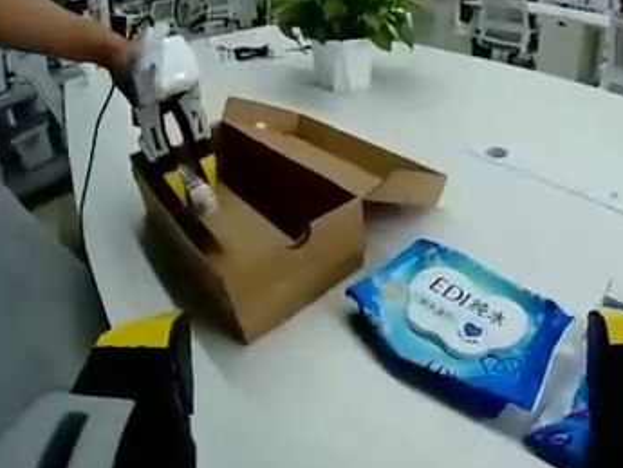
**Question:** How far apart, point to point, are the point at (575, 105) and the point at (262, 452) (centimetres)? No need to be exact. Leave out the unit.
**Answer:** 91

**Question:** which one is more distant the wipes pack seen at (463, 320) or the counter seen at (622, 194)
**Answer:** counter

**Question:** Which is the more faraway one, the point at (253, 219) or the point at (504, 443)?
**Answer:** point at (253, 219)

